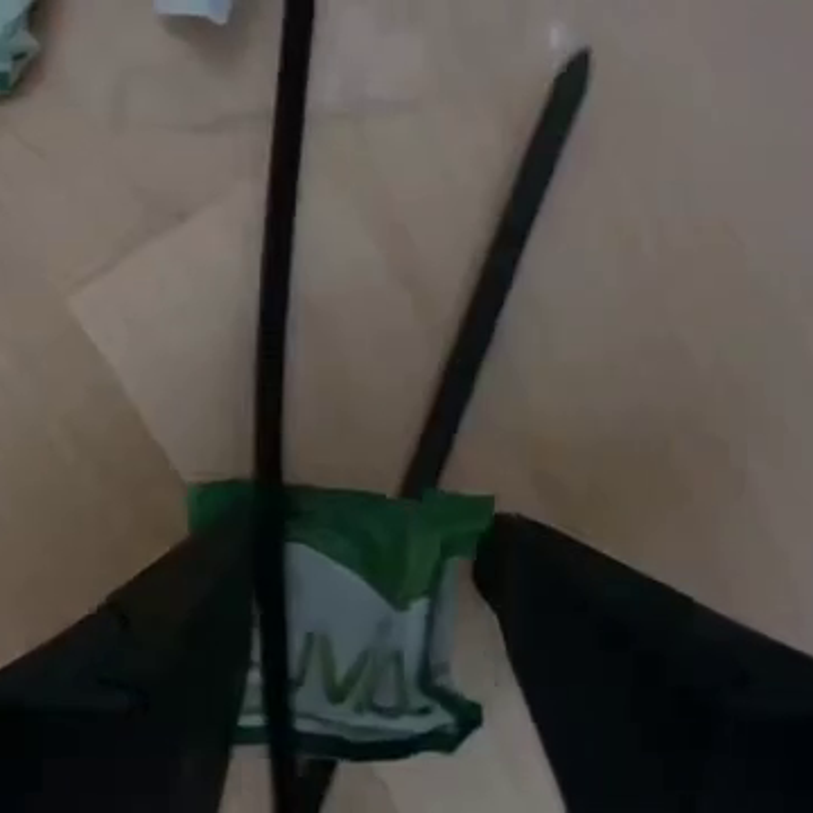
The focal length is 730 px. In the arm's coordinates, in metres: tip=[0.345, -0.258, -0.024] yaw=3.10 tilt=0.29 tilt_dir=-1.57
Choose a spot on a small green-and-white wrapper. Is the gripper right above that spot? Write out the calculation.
Small green-and-white wrapper: pixel (346, 633)
Where the gripper would land: (387, 541)
Offset right in the picture: about -0.007 m
Offset up in the picture: about -0.008 m
Picture right, in the arm's axes = (cos(yaw), sin(yaw)) = (cos(3.10), sin(3.10)) = (-0.999, 0.042)
Picture up, in the arm's axes = (-sin(yaw), cos(yaw)) = (-0.042, -0.999)
Move = offset right * picture right + offset up * picture up = -0.007 * (-0.999, 0.042) + (-0.008) * (-0.042, -0.999) = (0.007, 0.008) m
New position = tip + move = (0.345, -0.258) + (0.007, 0.008) = (0.352, -0.250) m
Distance to move = sqrt(0.007^2 + 0.008^2) = 0.011 m
Lined up (within 0.02 m)? 0.011 < 0.02, so yes
